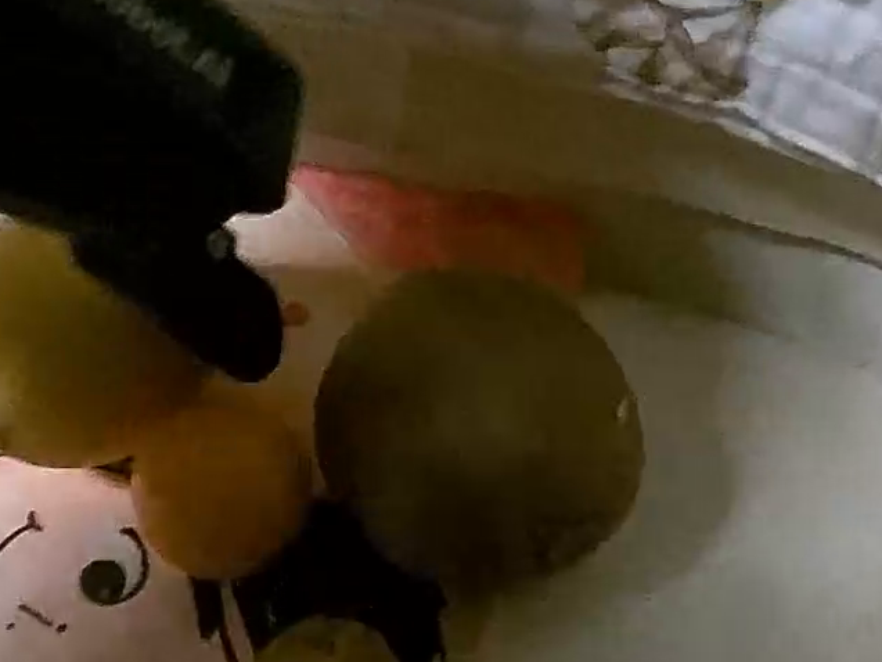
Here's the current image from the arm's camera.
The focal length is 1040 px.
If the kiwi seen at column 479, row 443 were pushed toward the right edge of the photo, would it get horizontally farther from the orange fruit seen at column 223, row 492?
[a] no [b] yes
[b] yes

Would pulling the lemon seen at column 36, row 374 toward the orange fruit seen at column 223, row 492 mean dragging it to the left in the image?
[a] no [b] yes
[a] no

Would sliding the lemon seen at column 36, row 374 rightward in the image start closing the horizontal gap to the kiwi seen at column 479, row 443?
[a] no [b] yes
[b] yes

